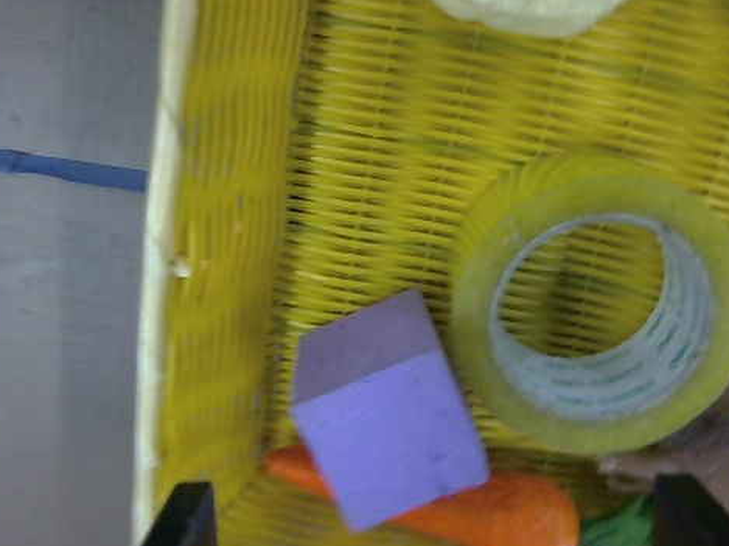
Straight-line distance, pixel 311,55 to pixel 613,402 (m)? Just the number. 0.18
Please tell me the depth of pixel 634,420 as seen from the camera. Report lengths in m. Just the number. 0.28
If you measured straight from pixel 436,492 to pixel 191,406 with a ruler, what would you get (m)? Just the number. 0.10
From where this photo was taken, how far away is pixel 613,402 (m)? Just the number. 0.29
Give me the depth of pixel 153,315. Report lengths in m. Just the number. 0.26
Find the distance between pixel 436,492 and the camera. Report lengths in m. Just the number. 0.28
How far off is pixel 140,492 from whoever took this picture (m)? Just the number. 0.28
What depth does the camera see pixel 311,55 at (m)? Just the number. 0.29
